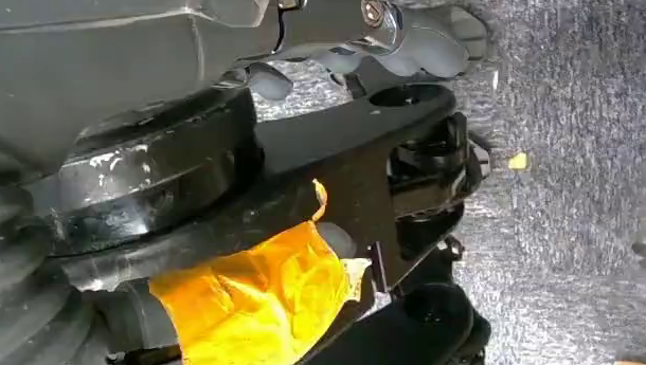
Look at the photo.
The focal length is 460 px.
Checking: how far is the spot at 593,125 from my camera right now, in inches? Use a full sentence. In this image, the depth of the spot at 593,125 is roughly 20.7 in.
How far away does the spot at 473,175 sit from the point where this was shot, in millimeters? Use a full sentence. The estimated depth of the spot at 473,175 from the camera is 259 mm.
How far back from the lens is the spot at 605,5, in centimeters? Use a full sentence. From where the picture was taken, the spot at 605,5 is about 46.8 cm away.
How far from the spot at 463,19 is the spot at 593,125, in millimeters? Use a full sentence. distance from the spot at 593,125 to the spot at 463,19 is roughly 203 mm
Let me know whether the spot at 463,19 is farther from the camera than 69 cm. No.
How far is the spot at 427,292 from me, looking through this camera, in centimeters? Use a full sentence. The spot at 427,292 lies at roughly 34.4 cm from the camera.
